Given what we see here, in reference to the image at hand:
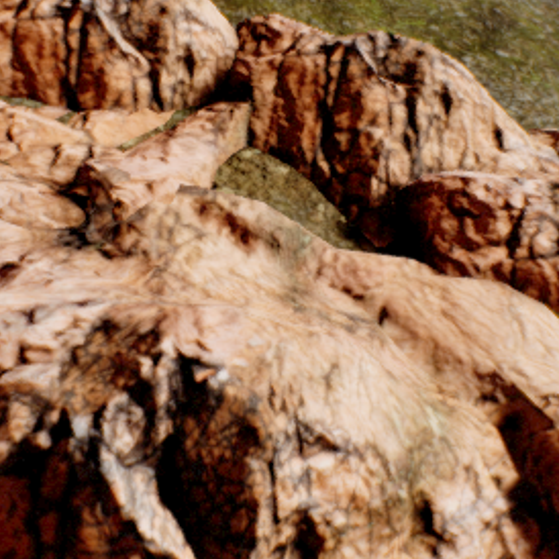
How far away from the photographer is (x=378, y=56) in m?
39.8

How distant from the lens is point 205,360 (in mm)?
19985

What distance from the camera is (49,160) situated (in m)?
33.1

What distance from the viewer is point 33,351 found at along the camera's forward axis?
66.5 feet

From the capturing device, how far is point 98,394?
19.4 meters

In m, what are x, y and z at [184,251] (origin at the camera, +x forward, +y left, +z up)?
(28.27, 4.12, 1.33)

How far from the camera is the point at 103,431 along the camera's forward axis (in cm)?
1876

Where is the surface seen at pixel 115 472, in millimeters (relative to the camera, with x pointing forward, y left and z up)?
(18525, 4449, -5032)

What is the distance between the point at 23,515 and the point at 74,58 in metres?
26.4

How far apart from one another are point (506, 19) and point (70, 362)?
5520 centimetres

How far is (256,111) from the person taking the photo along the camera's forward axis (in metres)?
38.7

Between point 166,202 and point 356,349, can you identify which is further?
point 166,202

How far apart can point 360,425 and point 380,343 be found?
7.76 metres

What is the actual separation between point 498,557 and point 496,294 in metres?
11.7

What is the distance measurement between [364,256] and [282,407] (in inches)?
585

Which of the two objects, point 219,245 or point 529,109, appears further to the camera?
point 529,109

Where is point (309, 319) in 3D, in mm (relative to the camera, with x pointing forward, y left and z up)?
(25830, -1114, -1370)

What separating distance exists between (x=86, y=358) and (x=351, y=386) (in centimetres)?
830

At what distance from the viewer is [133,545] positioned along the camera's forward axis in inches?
721

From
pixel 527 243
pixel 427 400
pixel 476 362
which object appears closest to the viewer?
pixel 427 400

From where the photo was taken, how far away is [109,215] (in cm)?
2942

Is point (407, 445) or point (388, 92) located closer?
point (407, 445)

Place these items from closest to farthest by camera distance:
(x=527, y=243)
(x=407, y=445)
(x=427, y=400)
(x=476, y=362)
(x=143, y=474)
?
1. (x=143, y=474)
2. (x=407, y=445)
3. (x=427, y=400)
4. (x=476, y=362)
5. (x=527, y=243)
